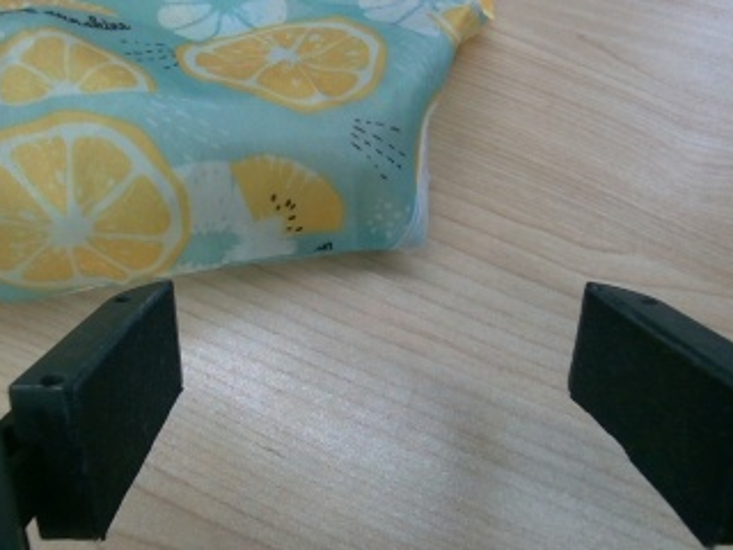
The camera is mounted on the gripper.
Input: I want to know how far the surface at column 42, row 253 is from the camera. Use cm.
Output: 11.8 cm
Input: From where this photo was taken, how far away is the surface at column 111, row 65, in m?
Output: 0.126 m
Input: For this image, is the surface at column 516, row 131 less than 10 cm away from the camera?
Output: nope
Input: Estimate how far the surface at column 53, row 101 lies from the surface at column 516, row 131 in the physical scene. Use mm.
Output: 142 mm
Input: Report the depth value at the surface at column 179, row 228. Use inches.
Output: 4.9 in
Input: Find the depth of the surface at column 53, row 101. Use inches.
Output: 4.6 in
